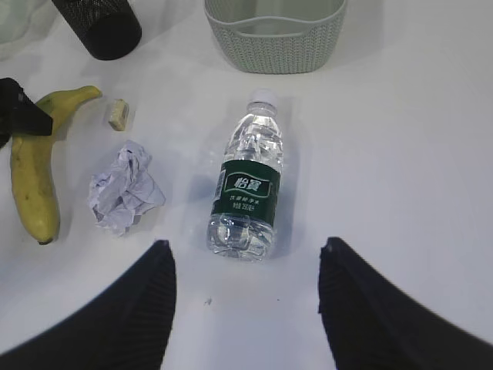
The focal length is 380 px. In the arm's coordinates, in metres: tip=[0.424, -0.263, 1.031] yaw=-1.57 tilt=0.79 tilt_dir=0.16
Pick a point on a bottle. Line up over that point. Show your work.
Bottle: pixel (240, 231)
Where the gripper would land: (283, 289)
Offset right in the image ≈ -0.032 m
Offset up in the image ≈ 0.046 m
Image right, in the arm's axes = (cos(yaw), sin(yaw)) = (cos(-1.57), sin(-1.57)) = (0.001, -1.000)
Image up, in the arm's axes = (-sin(yaw), cos(yaw)) = (1.000, 0.001)
Move = offset right × image right + offset up × image up = -0.032 × (0.001, -1.000) + 0.046 × (1.000, 0.001) = (0.046, 0.032) m
Goal = tip + move = (0.424, -0.263) + (0.046, 0.032) = (0.470, -0.231) m
Distance to move = √(0.046² + 0.032²) = 0.056 m
Lined up to begin with (within 0.02 m)? 0.056 ≥ 0.02, so no
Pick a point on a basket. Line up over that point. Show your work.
Basket: pixel (266, 36)
Where the gripper would land: (283, 289)
Offset right in the image ≈ -0.003 m
Offset up in the image ≈ 0.244 m
Image right, in the arm's axes = (cos(yaw), sin(yaw)) = (cos(-1.57), sin(-1.57)) = (0.001, -1.000)
Image up, in the arm's axes = (-sin(yaw), cos(yaw)) = (1.000, 0.001)
Move = offset right × image right + offset up × image up = -0.003 × (0.001, -1.000) + 0.244 × (1.000, 0.001) = (0.244, 0.003) m
Goal = tip + move = (0.424, -0.263) + (0.244, 0.003) = (0.668, -0.260) m
Distance to move = √(0.244² + 0.003²) = 0.244 m
Lined up to begin with (within 0.02 m)? 0.244 ≥ 0.02, so no
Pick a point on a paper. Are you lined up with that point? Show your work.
Paper: pixel (124, 192)
Where the gripper would land: (283, 289)
Offset right in the image ≈ -0.151 m
Offset up in the image ≈ 0.094 m
Image right, in the arm's axes = (cos(yaw), sin(yaw)) = (cos(-1.57), sin(-1.57)) = (0.001, -1.000)
Image up, in the arm's axes = (-sin(yaw), cos(yaw)) = (1.000, 0.001)
Move = offset right × image right + offset up × image up = -0.151 × (0.001, -1.000) + 0.094 × (1.000, 0.001) = (0.094, 0.151) m
Goal = tip + move = (0.424, -0.263) + (0.094, 0.151) = (0.518, -0.112) m
Distance to move = √(0.094² + 0.151²) = 0.178 m
Lined up (within 0.02 m)? 0.178 ≥ 0.02, so no
